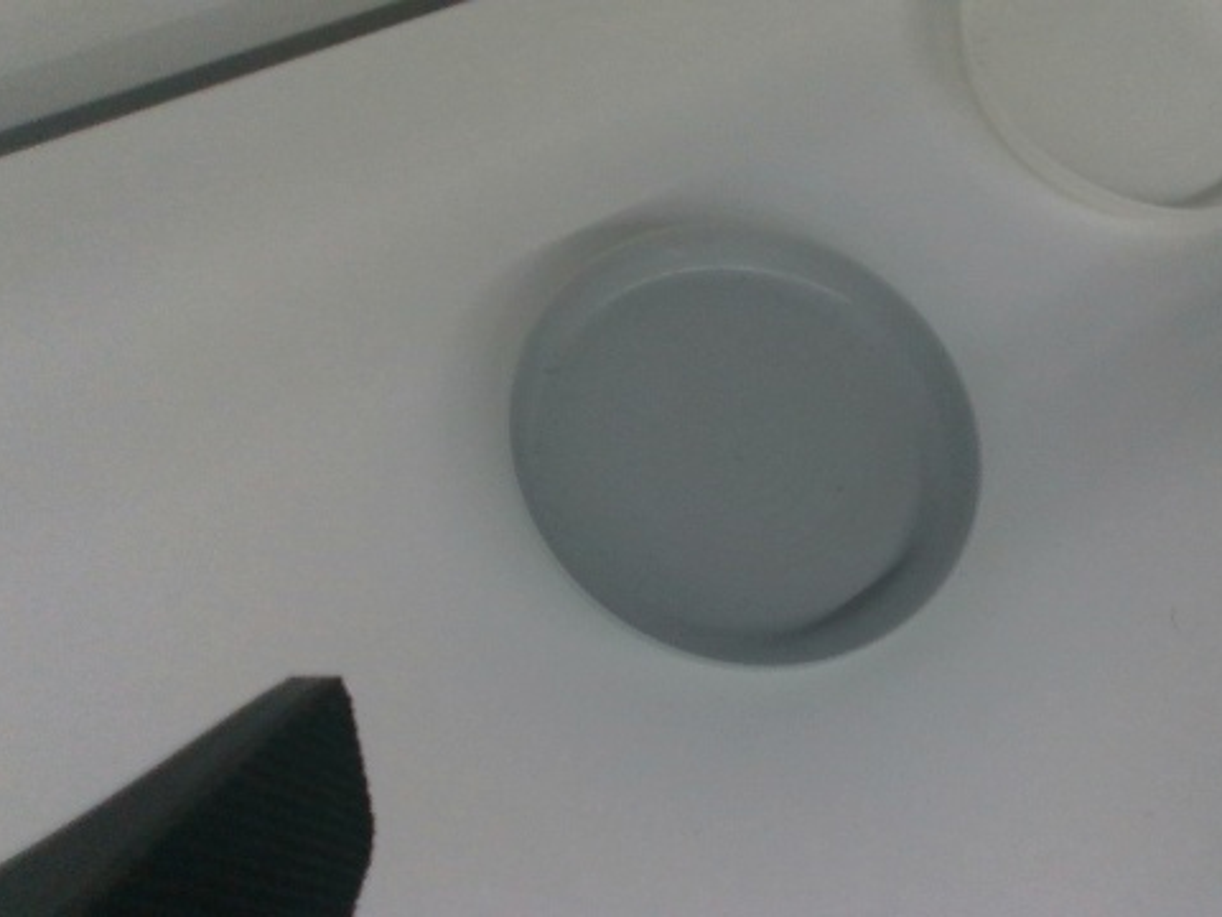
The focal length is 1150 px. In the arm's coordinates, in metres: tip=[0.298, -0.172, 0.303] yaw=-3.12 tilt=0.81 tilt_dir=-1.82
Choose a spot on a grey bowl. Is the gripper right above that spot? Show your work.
Grey bowl: pixel (744, 439)
Spot straight below the gripper: (569, 883)
Gap right in the picture ≈ 0.064 m
Gap up in the picture ≈ 0.162 m
Picture right, in the arm's axes = (cos(yaw), sin(yaw)) = (cos(-3.12), sin(-3.12)) = (-1.000, -0.022)
Picture up, in the arm's axes = (-sin(yaw), cos(yaw)) = (0.022, -1.000)
Move = gap right · picture right + gap up · picture up = 0.064 · (-1.000, -0.022) + 0.162 · (0.022, -1.000) = (-0.060, -0.163) m
Target = tip + move = (0.298, -0.172) + (-0.060, -0.163) = (0.238, -0.335) m
Distance to move = √((-0.060)² + (-0.163)²) = 0.174 m
Lined up (within 0.02 m)? 0.174 ≥ 0.02, so no
